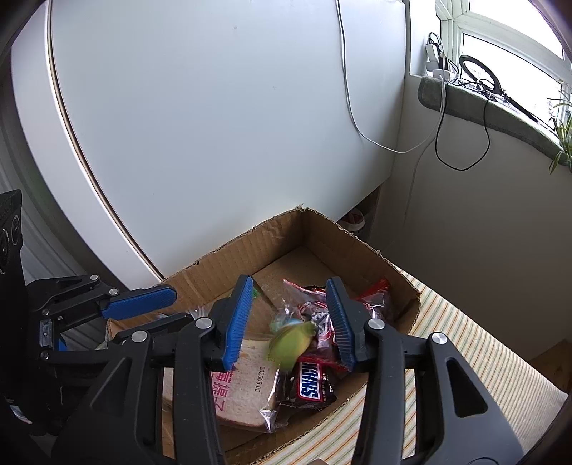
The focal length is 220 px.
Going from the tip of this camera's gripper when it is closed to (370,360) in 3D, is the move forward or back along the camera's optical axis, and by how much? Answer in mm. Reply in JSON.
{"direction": "back", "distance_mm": 67}

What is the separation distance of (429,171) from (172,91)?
578 millimetres

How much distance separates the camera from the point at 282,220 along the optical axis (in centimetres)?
24.2

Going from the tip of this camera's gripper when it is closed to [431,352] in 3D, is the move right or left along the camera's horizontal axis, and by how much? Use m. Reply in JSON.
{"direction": "right", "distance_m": 0.050}

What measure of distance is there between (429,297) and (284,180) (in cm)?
24.7

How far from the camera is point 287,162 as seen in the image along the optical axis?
0.296m

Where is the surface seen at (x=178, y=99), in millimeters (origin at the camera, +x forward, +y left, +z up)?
(156, 97, 112)

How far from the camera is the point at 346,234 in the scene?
0.694 feet

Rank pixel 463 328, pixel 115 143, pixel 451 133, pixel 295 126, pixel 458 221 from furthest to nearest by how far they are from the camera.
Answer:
pixel 458 221 > pixel 451 133 > pixel 295 126 > pixel 463 328 > pixel 115 143

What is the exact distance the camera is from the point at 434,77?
0.368 m

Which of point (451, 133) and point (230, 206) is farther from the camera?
point (451, 133)

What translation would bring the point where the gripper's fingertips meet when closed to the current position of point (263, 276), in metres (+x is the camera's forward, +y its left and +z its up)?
(0.119, 0.029, -0.022)

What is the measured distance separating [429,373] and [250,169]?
0.844 ft

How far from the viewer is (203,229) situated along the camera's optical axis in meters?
0.252

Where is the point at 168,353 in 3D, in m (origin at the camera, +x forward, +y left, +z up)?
(0.062, 0.043, -0.046)

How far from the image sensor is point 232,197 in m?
0.262

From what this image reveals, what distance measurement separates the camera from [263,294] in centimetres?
23.5

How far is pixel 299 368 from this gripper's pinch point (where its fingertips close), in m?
0.079

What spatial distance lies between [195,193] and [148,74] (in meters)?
0.135

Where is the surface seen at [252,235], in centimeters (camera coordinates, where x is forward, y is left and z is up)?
(22.8, 3.6, -1.0)

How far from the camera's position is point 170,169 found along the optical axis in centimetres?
18.7

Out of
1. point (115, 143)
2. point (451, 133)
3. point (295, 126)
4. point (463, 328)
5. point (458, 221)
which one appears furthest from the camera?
point (458, 221)

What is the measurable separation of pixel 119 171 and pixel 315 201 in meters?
0.314

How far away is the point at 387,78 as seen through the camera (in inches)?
13.84

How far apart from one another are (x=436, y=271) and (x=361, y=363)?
0.716 meters

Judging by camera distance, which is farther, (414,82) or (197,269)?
(414,82)

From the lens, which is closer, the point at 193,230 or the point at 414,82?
the point at 193,230
